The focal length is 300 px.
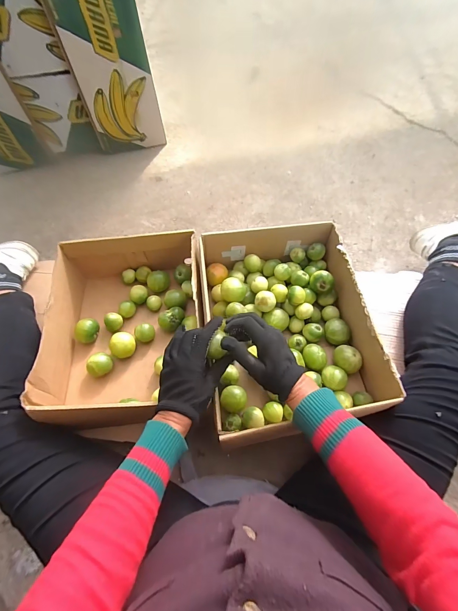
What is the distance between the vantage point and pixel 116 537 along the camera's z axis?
0.291 m

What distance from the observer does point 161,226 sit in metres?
0.875

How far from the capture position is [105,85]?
0.853 metres

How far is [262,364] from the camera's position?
1.309 feet

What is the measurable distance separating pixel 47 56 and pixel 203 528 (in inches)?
43.49

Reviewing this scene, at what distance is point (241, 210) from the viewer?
898 mm

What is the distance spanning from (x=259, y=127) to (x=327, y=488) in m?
1.199

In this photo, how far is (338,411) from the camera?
36.6 cm

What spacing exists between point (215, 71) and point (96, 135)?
87.7cm

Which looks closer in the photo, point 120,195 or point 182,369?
point 182,369

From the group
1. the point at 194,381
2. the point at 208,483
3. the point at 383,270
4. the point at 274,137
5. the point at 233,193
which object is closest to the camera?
the point at 194,381

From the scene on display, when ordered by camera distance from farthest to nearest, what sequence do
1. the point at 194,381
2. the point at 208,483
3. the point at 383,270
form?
the point at 383,270
the point at 208,483
the point at 194,381

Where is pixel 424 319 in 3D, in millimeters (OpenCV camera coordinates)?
(352, 25, 538)

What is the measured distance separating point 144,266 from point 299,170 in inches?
25.38

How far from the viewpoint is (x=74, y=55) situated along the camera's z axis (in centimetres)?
77.4

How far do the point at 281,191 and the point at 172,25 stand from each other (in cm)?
160.0

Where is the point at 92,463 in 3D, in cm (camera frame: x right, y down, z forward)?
(-19.6, 22.6, 42.9)

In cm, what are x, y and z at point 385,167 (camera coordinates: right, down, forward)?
(52.5, -46.1, 100.3)

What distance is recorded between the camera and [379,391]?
490 mm

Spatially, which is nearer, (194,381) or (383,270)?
(194,381)

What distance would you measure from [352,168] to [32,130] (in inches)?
39.61

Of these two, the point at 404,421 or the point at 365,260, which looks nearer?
the point at 404,421

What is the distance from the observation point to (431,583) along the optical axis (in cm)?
23.7
